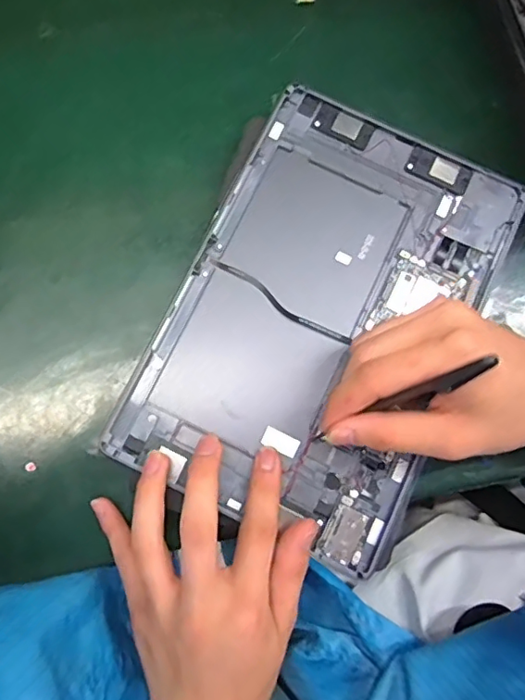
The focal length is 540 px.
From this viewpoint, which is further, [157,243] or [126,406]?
[157,243]

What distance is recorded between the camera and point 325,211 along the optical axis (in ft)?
1.138

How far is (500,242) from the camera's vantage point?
1.132 ft

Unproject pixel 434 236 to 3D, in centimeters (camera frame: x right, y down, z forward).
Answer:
(10.9, -7.2, 34.5)

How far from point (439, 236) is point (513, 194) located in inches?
2.24

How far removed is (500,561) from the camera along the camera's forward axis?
17.33 inches

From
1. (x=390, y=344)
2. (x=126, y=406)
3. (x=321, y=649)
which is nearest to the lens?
(x=390, y=344)

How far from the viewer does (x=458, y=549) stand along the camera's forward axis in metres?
0.458

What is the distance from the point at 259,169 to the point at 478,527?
359 millimetres

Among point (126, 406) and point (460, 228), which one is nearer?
point (126, 406)

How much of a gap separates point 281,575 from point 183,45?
35.5 cm

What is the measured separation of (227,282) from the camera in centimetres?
33.3

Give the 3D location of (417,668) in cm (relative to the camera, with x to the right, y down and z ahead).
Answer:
(9.8, 20.3, 35.1)

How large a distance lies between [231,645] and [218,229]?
229 millimetres

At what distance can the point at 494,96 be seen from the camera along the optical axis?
39.9cm

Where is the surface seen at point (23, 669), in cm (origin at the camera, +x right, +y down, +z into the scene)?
(-10.2, 13.6, 23.2)

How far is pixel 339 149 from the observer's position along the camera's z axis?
353 millimetres

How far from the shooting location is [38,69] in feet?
1.215

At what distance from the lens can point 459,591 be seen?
436mm

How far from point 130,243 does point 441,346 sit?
21.2 centimetres

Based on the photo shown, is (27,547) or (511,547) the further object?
(511,547)

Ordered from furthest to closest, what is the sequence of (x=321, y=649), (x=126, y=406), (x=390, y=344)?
(x=321, y=649), (x=126, y=406), (x=390, y=344)

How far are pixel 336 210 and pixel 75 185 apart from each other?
17.4 centimetres
